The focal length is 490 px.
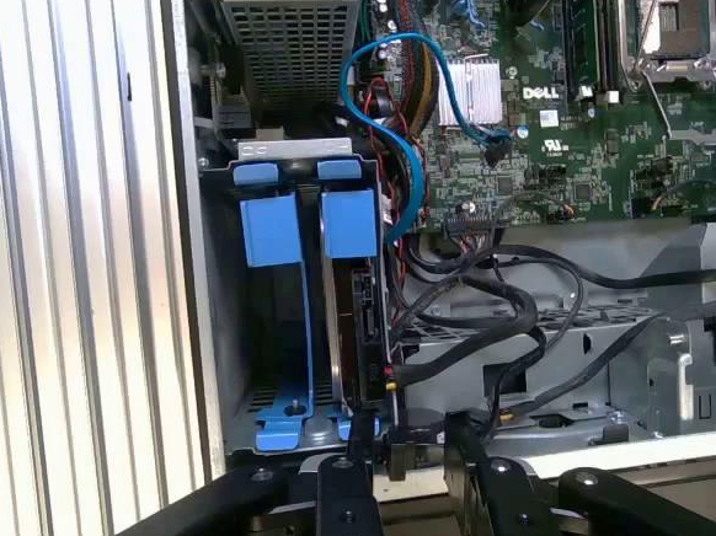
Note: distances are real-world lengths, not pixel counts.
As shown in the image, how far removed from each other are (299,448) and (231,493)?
3.70 inches

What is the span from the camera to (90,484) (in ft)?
1.097

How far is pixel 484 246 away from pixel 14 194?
32.0cm

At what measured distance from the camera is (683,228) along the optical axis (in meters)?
0.364

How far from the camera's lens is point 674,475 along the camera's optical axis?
7.63 inches

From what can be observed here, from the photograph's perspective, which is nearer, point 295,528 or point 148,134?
point 295,528

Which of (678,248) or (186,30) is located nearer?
(186,30)

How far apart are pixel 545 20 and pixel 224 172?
0.899 feet

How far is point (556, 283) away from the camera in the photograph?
0.354 meters

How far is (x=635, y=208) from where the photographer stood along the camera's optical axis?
0.348 metres

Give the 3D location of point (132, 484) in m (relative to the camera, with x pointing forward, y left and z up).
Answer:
(0.338, 0.158, -0.152)

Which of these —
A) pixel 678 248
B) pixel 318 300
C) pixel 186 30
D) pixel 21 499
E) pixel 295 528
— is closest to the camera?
pixel 295 528

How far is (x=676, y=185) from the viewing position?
0.350 metres

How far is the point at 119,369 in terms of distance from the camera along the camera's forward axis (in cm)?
33.9

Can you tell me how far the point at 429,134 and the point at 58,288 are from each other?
275mm

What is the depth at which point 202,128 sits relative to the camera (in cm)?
19.4

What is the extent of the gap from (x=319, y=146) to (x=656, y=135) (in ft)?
0.942

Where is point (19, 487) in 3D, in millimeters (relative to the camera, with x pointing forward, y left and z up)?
(328, 230, -149)

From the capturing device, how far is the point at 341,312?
19.9 centimetres

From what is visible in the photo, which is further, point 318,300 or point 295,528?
point 318,300

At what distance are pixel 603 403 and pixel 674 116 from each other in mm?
229

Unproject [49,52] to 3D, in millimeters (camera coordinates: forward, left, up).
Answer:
(334, 207, 145)

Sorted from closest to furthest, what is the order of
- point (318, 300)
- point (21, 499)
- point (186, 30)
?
point (186, 30), point (318, 300), point (21, 499)
